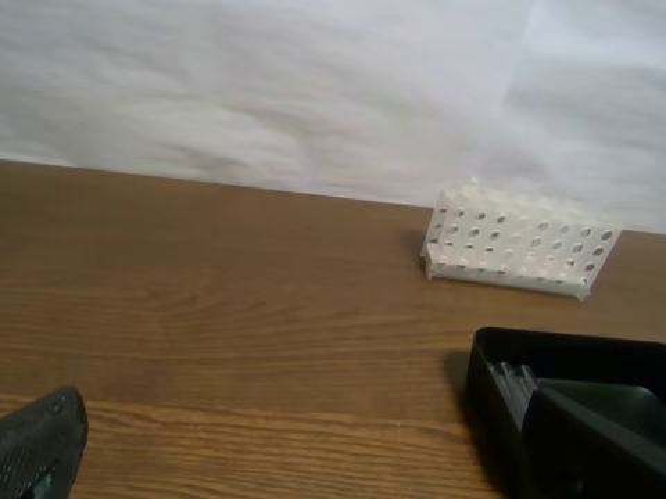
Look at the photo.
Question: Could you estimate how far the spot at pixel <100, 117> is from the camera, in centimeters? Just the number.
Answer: 56.1

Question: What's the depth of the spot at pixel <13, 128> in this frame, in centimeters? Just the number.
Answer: 55.9

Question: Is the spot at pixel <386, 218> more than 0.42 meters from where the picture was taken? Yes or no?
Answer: yes

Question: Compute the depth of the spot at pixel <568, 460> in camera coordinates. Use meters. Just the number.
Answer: 0.084

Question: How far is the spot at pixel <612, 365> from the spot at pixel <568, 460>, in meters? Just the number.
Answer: 0.349

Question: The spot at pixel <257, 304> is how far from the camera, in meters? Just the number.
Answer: 0.403

